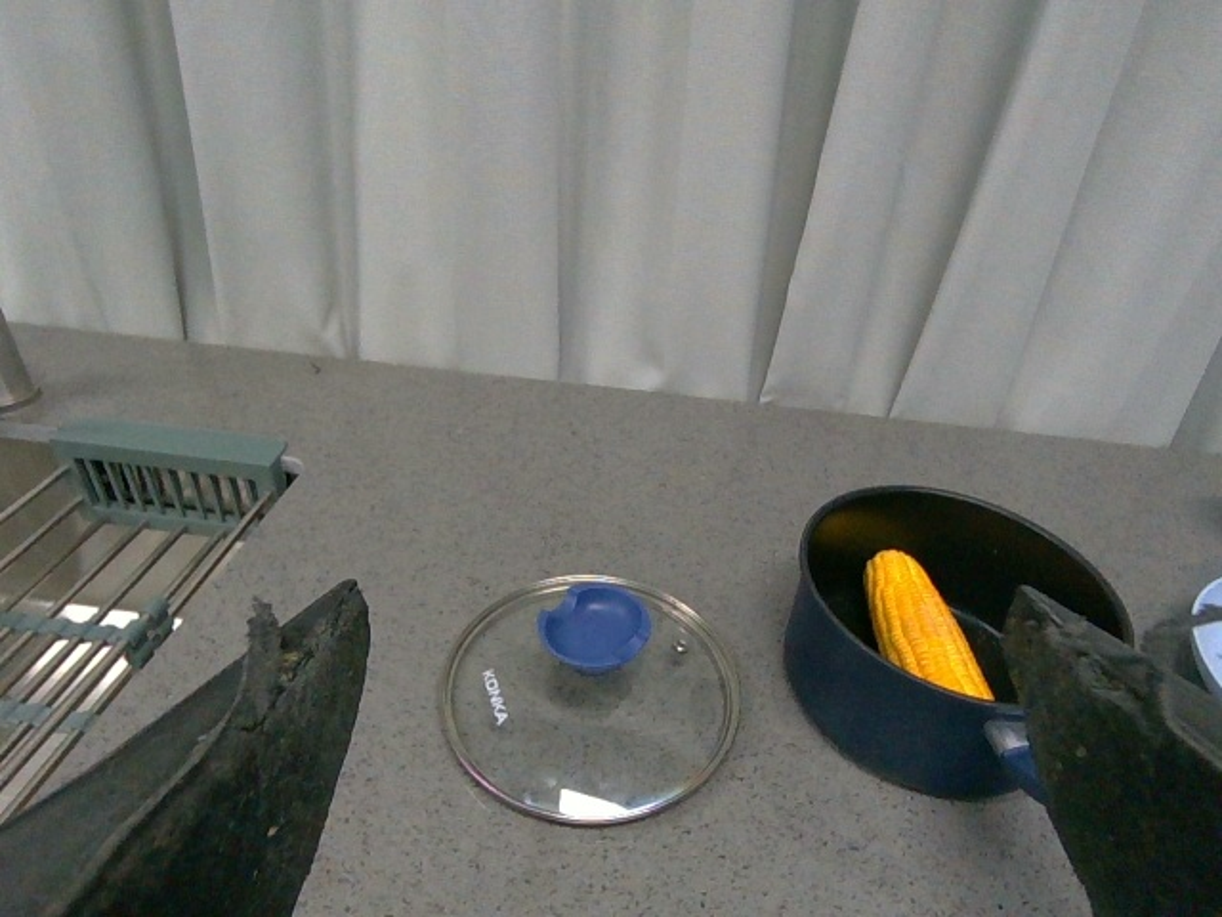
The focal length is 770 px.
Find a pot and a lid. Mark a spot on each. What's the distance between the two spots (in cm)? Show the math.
Pot: pixel (930, 740), depth ~ 36.8 cm
Lid: pixel (592, 688), depth ~ 44.0 cm
Offset across the image ~ 16.6 cm
Depth offset = 44.0 - 36.8 = 7.2 cm
Total distance = sqrt(offset across the image**2 + depth offset**2) = sqrt(16.6**2 + 7.2**2) = 18.1 cm
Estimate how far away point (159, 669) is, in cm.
43.9
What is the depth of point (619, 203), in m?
0.657
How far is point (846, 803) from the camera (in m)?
0.390
